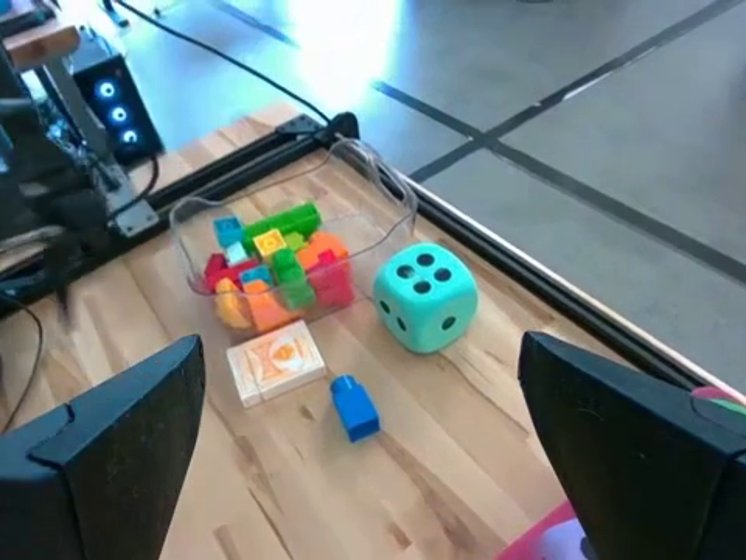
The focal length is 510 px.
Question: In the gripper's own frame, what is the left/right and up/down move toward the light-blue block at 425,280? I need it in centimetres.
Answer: right: 8.4, then down: 12.2

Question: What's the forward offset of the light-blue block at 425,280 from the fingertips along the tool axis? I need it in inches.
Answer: 14.3

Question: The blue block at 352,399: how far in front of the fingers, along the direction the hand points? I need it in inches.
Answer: 12.1

